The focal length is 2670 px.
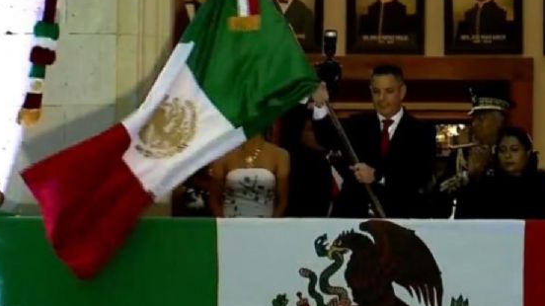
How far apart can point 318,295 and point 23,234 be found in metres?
1.10

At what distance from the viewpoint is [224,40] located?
1015 cm

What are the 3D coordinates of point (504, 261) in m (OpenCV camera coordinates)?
(0.84, 0.39, 9.70)

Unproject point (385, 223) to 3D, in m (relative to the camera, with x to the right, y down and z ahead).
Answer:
(0.41, 0.26, 9.68)

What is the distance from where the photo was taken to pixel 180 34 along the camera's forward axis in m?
11.4

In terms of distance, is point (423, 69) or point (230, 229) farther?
point (423, 69)

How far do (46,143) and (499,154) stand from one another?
1.92 meters

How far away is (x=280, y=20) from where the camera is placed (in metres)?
10.1

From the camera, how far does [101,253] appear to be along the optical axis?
9.66 metres

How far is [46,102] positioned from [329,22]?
852 centimetres

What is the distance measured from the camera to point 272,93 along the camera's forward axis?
995 cm

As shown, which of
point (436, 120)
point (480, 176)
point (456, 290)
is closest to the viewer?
point (456, 290)

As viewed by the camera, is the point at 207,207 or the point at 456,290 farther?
the point at 207,207

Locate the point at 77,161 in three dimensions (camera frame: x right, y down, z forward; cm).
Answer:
(-71, 3, 980)

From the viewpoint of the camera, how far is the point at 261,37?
10079mm

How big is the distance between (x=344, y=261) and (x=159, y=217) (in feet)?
2.49

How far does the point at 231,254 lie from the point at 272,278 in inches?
6.9

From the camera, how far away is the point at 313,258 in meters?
9.71

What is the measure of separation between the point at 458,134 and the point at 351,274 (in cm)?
840

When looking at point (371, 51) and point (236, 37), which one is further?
point (371, 51)

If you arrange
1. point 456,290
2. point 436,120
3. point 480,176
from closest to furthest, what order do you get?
1. point 456,290
2. point 480,176
3. point 436,120

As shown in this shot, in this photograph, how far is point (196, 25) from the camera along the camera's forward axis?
1016 centimetres

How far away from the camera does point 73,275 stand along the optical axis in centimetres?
972
